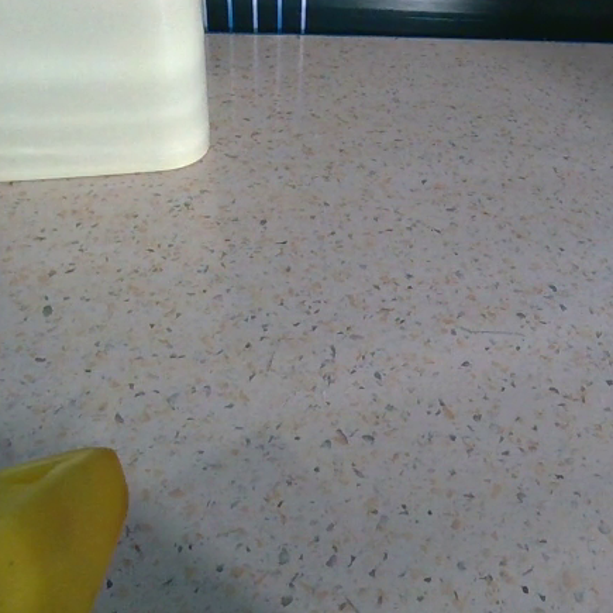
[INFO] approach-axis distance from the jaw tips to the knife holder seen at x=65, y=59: 16.6cm
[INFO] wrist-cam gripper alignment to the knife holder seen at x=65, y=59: 13.4cm left and 5.3cm up
